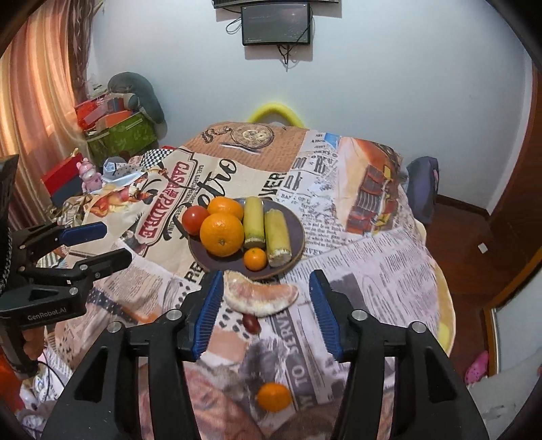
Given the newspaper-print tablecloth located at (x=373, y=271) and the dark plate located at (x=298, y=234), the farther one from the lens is the dark plate.
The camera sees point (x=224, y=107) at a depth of 127 cm.
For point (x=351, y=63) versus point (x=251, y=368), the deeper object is point (x=351, y=63).
